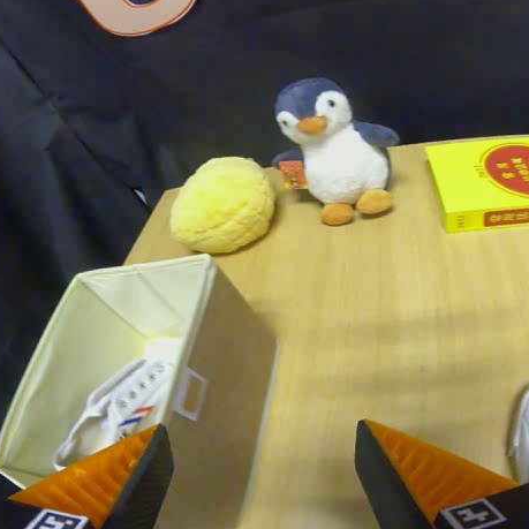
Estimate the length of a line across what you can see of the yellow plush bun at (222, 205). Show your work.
Physical size ≈ 14.5 cm
Edges: (173, 205), (274, 205)
Size in pixels = 274 − 173 = 101 px
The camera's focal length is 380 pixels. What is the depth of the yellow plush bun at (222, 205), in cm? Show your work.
Depth = focal length × physical size / size in pixels = 380 × 14.5 / 101 = 54.6 cm
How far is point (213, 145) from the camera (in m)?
0.87
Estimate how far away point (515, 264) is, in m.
0.36
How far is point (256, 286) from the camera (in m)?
0.51
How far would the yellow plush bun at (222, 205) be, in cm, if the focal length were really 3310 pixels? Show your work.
Depth = focal length × physical size / size in pixels = 3310 × 14.5 / 101 = 475.2 cm
